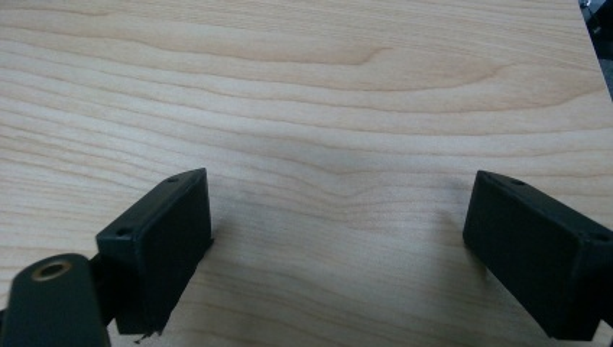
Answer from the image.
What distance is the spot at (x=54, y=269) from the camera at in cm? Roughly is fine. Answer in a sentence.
I'd say 6 cm.
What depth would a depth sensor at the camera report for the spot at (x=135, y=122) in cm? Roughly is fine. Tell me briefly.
About 12 cm from the camera.
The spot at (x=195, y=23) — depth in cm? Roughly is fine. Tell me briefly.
Approximately 15 cm.
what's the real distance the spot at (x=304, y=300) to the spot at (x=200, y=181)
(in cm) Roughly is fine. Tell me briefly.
Best guess: 5 cm.
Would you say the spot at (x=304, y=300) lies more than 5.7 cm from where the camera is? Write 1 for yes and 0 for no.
1
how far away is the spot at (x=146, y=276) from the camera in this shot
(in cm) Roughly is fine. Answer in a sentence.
It's roughly 6 cm from the lens.
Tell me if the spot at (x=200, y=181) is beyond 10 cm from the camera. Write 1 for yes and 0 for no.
0
